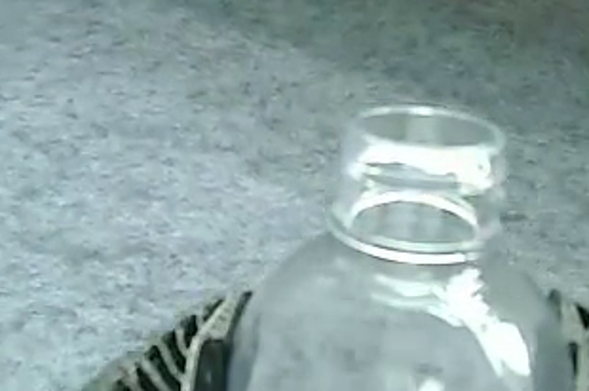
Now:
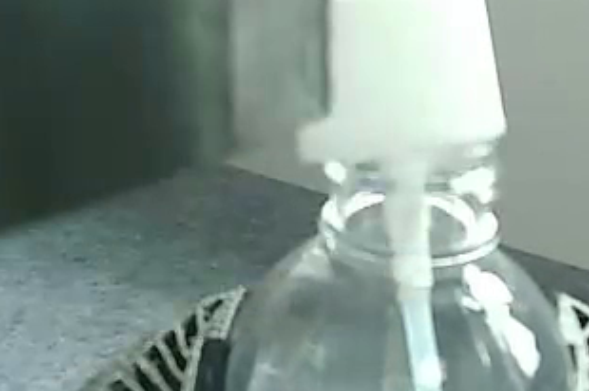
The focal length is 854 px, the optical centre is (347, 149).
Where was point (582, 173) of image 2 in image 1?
out of view
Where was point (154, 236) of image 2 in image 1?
out of view
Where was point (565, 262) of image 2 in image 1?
out of view
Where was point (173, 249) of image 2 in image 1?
out of view
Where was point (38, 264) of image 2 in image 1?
out of view
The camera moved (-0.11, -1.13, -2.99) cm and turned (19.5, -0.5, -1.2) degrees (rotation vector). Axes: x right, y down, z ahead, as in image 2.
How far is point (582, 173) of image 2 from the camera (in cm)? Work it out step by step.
Match in image 1: out of view, so can't triangulate
Depth: about 47.1 cm
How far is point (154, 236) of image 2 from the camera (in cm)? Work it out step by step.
Match in image 1: out of view, so can't triangulate
Depth: about 48.9 cm
